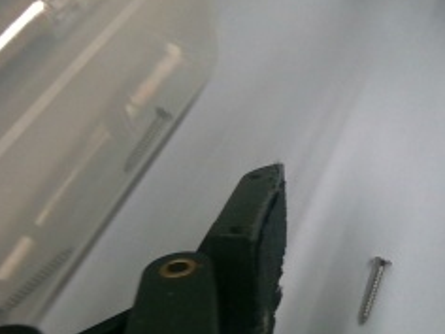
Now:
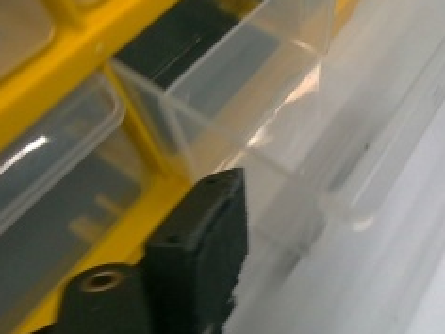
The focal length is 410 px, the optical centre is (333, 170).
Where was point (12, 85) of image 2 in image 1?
out of view
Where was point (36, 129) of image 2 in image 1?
out of view
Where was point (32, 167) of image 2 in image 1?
out of view
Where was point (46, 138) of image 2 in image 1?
out of view
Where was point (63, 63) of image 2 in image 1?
out of view
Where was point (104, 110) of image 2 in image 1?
out of view
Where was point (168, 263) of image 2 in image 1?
on the gripper
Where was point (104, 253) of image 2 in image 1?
out of view
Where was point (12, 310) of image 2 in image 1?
out of view
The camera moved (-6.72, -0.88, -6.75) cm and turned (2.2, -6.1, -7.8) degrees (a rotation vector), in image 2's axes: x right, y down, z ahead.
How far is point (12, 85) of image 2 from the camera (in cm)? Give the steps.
In image 1: out of view, so can't triangulate
Estimated depth ≈ 11.2 cm
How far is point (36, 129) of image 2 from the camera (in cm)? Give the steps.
In image 1: out of view, so can't triangulate
Estimated depth ≈ 12.2 cm
